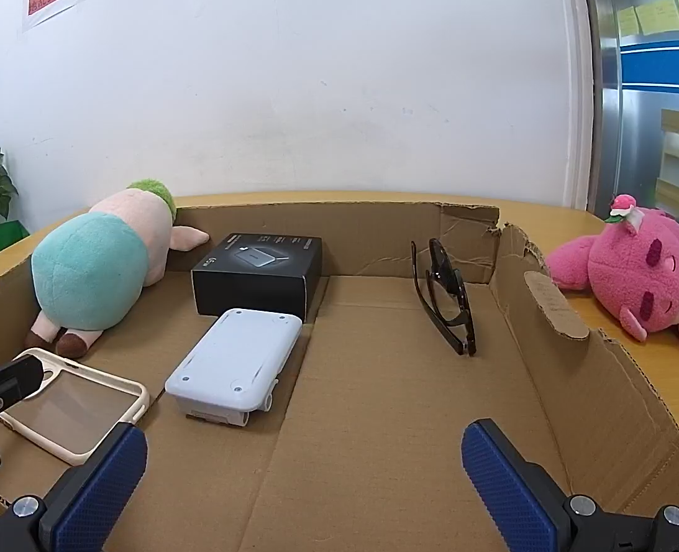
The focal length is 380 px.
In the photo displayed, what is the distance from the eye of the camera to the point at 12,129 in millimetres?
811

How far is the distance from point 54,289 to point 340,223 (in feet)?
0.877

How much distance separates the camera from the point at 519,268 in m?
0.297

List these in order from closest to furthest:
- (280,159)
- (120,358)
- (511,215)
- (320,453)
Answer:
(320,453) < (120,358) < (511,215) < (280,159)

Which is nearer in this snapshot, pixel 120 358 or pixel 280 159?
pixel 120 358

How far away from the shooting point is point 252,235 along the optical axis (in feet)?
1.239

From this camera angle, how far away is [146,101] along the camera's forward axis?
789 mm

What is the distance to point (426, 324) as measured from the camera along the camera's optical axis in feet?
1.004

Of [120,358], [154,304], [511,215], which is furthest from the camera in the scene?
[511,215]

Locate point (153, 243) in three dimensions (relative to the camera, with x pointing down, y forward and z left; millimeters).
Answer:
(-32, 322, 170)

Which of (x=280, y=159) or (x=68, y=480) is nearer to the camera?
(x=68, y=480)

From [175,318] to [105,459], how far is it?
256 millimetres

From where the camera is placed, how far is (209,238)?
0.394m

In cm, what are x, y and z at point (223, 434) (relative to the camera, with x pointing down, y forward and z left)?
(8.8, 19.5, 6.4)

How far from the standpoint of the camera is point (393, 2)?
674 mm

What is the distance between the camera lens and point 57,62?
73.2 cm

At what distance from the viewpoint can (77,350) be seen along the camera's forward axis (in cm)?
24.6

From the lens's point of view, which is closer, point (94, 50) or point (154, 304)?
point (154, 304)

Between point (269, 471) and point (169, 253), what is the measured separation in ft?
0.980

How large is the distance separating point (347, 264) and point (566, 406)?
9.95 inches

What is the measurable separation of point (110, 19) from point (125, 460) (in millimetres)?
1082

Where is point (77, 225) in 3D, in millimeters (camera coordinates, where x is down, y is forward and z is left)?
(-46, 256, 209)

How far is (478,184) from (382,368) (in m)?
0.695
